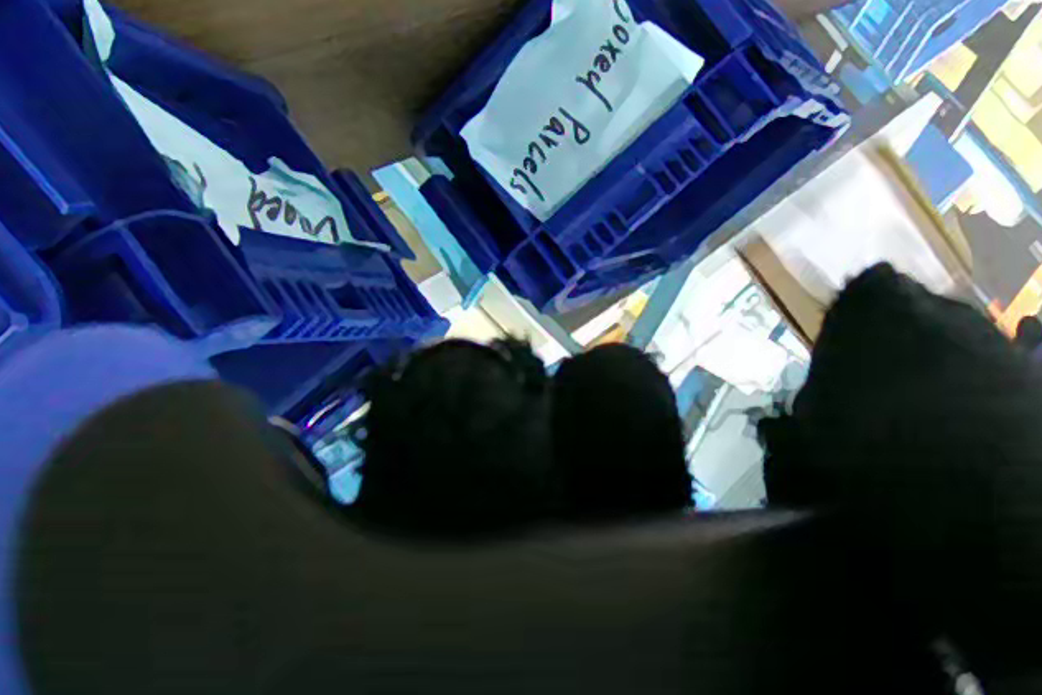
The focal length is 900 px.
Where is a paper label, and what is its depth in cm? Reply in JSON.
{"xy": [585, 94], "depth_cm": 50.4}
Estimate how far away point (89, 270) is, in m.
0.22
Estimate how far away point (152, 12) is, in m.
0.33
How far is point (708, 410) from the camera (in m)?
0.73
